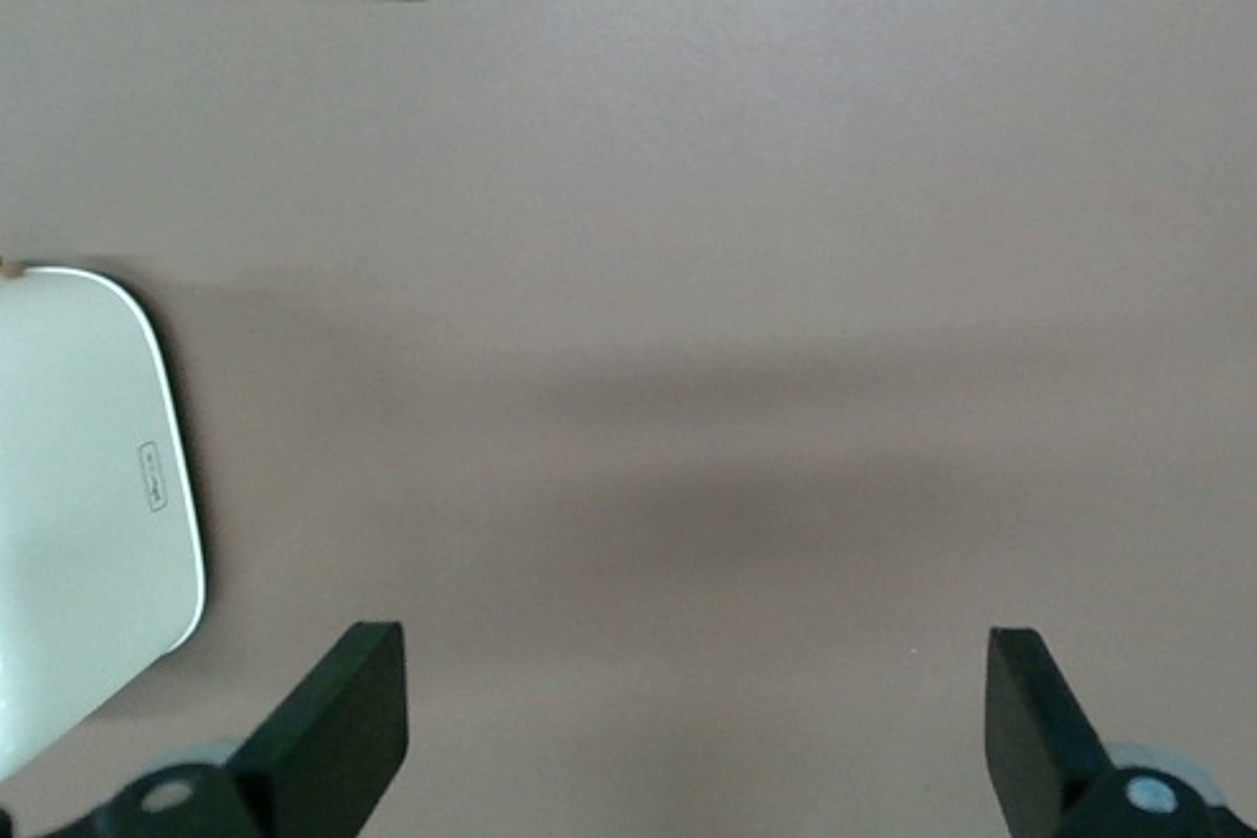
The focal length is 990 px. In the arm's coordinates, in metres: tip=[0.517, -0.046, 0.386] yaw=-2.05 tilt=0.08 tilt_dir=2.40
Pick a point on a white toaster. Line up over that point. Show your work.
White toaster: pixel (59, 509)
Going straight down, the gripper lands at: (758, 271)
Gap right in the picture: about -0.326 m
Gap up in the picture: about -0.087 m
Picture right, in the arm's axes = (cos(yaw), sin(yaw)) = (cos(-2.05), sin(-2.05)) = (-0.461, -0.887)
Picture up, in the arm's axes = (-sin(yaw), cos(yaw)) = (0.887, -0.461)
Move = gap right * picture right + gap up * picture up = -0.326 * (-0.461, -0.887) + (-0.087) * (0.887, -0.461) = (0.073, 0.329) m
New position = tip + move = (0.517, -0.046) + (0.073, 0.329) = (0.590, 0.283) m
Distance to move = sqrt(0.073^2 + 0.329^2) = 0.337 m
Lined up to begin with (within 0.02 m)? 0.337 >= 0.02, so no
